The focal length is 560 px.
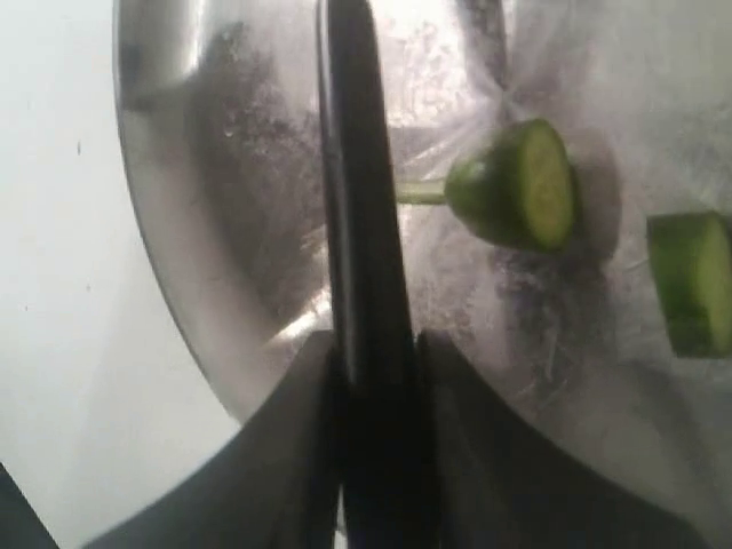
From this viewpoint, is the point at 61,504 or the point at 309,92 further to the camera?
the point at 61,504

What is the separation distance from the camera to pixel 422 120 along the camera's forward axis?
0.485 ft

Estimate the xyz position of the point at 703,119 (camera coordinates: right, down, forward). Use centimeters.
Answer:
(6.8, -2.6, 11.5)

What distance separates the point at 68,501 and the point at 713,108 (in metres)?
0.288

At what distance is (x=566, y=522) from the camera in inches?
2.41

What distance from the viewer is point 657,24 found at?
118 mm

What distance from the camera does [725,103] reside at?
0.369ft

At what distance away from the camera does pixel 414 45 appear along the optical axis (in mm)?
148

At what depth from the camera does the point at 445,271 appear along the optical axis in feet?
0.481

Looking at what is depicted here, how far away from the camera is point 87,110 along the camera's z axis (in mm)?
230

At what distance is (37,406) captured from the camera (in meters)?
0.264

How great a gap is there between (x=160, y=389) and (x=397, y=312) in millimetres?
148

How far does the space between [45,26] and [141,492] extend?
19.8 cm

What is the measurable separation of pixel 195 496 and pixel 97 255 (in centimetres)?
19.0

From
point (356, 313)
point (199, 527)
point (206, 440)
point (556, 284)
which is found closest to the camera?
point (199, 527)

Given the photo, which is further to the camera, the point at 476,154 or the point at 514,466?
the point at 476,154

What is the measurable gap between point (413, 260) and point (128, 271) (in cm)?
12.8

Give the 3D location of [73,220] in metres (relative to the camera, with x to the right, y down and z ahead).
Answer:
(-0.123, -0.012, 0.240)

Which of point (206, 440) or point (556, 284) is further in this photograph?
point (206, 440)

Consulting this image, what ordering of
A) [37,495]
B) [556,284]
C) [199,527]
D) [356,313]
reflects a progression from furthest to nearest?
[37,495]
[556,284]
[356,313]
[199,527]

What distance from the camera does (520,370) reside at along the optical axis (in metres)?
0.138

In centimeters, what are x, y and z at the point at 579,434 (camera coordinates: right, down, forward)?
(5.0, 4.3, 13.2)
